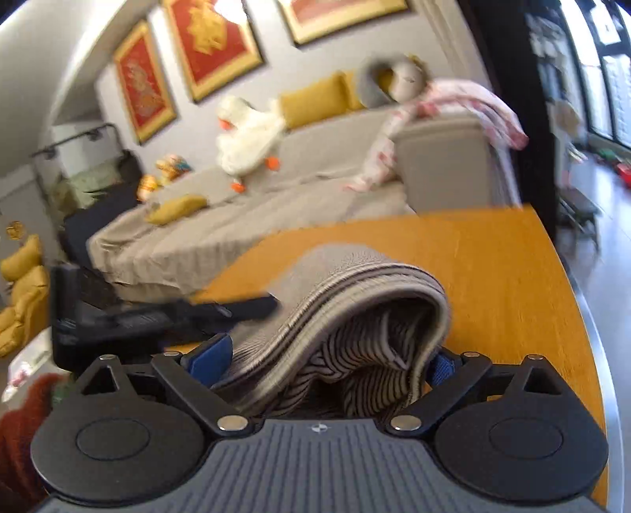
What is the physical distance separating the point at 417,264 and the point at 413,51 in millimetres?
1346

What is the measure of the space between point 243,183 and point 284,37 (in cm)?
92.8

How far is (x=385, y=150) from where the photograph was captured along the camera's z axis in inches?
35.04

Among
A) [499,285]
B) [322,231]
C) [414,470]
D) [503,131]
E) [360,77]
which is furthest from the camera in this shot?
[360,77]

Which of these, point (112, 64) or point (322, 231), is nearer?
point (322, 231)

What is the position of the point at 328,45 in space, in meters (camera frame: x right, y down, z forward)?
(0.050, -1.191, 1.248)

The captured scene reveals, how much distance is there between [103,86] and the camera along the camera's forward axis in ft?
6.56

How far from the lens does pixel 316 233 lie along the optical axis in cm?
55.1

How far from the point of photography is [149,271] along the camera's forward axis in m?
1.47

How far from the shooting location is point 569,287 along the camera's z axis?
21.6 cm

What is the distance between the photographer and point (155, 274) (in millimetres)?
1449

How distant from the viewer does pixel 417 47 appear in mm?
1085

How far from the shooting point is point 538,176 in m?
0.93

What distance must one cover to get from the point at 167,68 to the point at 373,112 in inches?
67.24

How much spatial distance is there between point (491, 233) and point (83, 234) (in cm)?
258.0

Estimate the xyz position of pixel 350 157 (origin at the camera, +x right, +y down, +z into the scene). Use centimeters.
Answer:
(14.8, -52.1, 131.5)

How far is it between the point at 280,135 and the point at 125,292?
1575mm

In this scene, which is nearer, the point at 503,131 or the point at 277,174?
the point at 503,131

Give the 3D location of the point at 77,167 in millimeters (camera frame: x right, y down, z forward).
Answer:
(-2329, -964, 1998)

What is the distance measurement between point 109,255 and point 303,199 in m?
1.66

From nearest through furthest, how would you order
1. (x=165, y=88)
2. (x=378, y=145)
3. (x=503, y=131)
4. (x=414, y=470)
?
(x=414, y=470) < (x=503, y=131) < (x=378, y=145) < (x=165, y=88)

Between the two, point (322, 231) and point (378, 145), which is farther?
point (378, 145)

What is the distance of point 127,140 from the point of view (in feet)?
7.26
